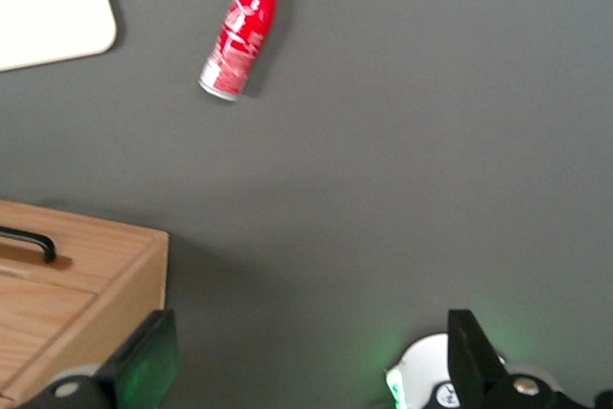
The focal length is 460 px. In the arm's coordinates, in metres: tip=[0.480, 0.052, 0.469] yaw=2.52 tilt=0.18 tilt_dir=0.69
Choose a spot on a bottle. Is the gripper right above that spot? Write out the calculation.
Bottle: pixel (247, 26)
Spot straight below the gripper: (346, 92)
Error right in the picture ≈ -0.113 m
Error up in the picture ≈ 0.087 m
Picture right, in the arm's axes = (cos(yaw), sin(yaw)) = (cos(2.52), sin(2.52)) = (-0.813, 0.582)
Picture up, in the arm's axes = (-sin(yaw), cos(yaw)) = (-0.582, -0.813)
Move = error right · picture right + error up · picture up = -0.113 · (-0.813, 0.582) + 0.087 · (-0.582, -0.813) = (0.041, -0.136) m
Goal = tip + move = (0.480, 0.052) + (0.041, -0.136) = (0.521, -0.084) m
Distance to move = √(0.041² + (-0.136)²) = 0.142 m
Lined up (within 0.02 m)? 0.142 ≥ 0.02, so no
